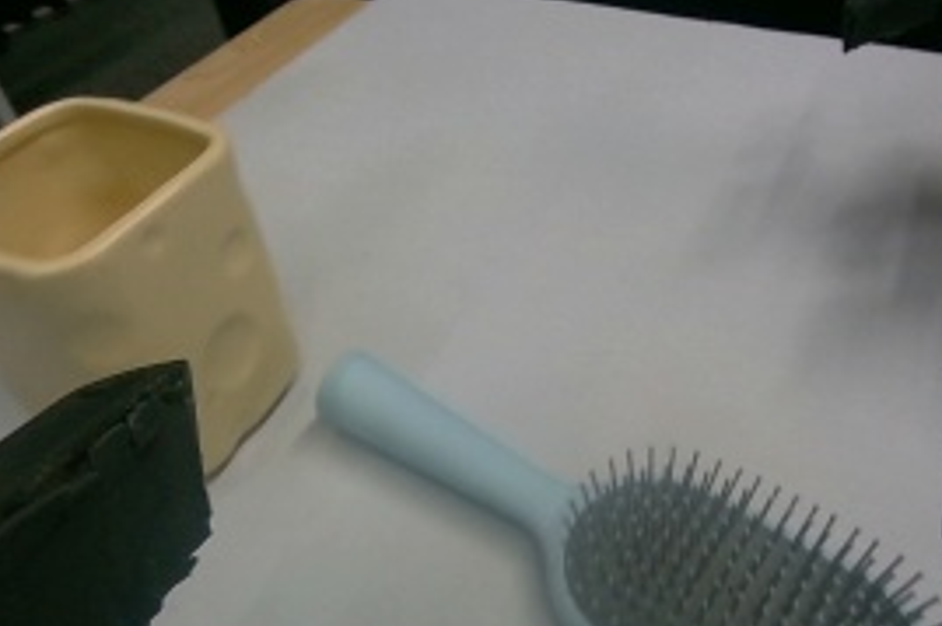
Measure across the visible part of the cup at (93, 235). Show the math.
Actual size ≈ 13.2 cm
Edge pixels: (6, 126), (251, 432)
Size in pixels = √((251 − 6)² + (432 − 126)²) = 392 px
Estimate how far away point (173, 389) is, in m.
0.083
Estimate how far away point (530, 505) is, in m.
0.261
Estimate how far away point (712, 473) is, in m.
0.271
